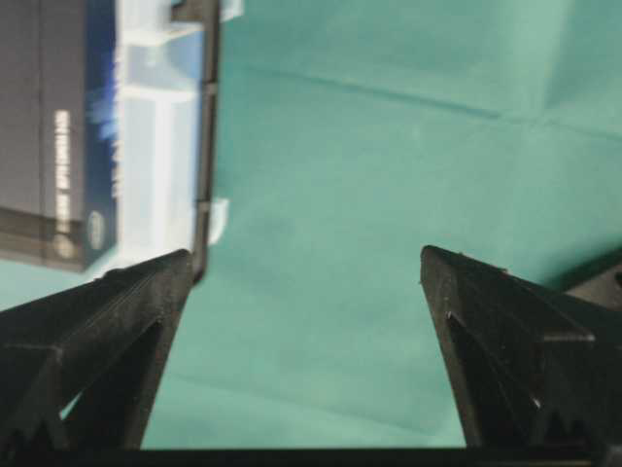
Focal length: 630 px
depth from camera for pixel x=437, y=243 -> 0.422 m
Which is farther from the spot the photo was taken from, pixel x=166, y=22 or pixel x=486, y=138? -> pixel x=486, y=138
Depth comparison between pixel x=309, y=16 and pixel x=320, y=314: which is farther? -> pixel x=320, y=314
